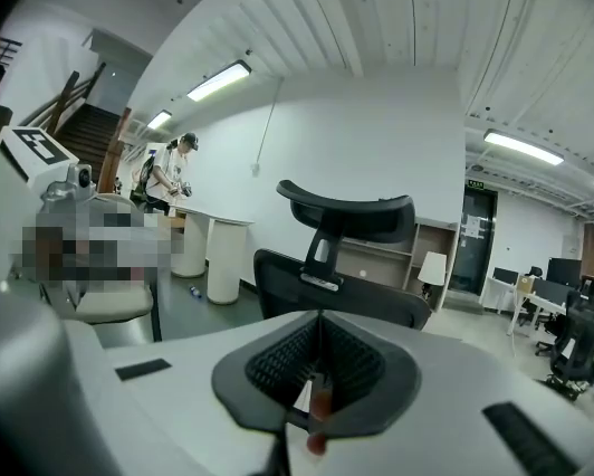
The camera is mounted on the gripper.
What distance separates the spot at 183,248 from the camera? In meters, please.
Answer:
The spot at 183,248 sits about 1.69 m away.
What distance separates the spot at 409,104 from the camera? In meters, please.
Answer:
The spot at 409,104 sits about 1.02 m away.
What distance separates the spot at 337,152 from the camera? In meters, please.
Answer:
The spot at 337,152 sits about 1.33 m away.
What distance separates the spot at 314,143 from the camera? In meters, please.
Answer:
The spot at 314,143 sits about 1.45 m away.
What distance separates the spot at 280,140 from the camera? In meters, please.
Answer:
The spot at 280,140 sits about 1.64 m away.
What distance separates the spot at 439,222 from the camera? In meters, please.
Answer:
The spot at 439,222 sits about 0.89 m away.
